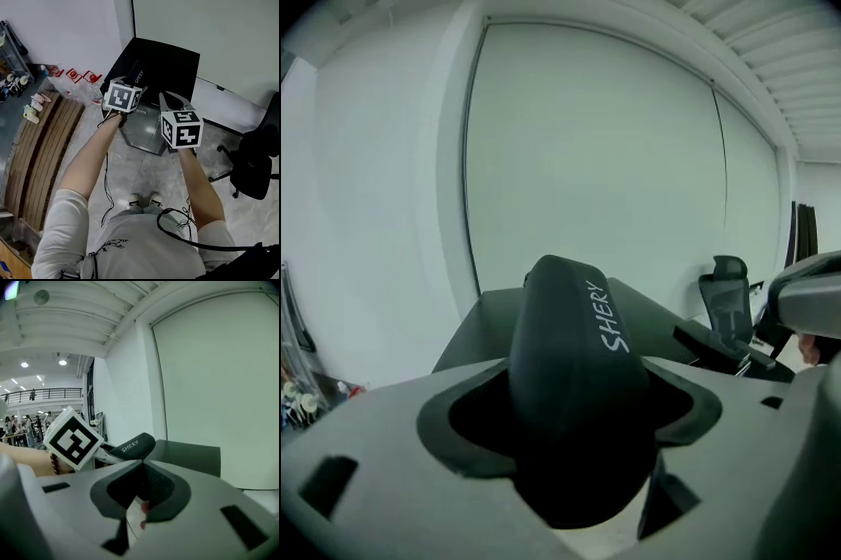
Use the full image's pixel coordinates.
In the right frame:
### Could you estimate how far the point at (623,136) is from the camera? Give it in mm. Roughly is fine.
680

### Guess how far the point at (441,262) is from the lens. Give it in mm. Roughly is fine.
521

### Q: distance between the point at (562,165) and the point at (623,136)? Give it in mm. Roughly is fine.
392

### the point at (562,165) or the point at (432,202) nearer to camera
point at (432,202)

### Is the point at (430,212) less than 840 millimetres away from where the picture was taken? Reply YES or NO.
YES

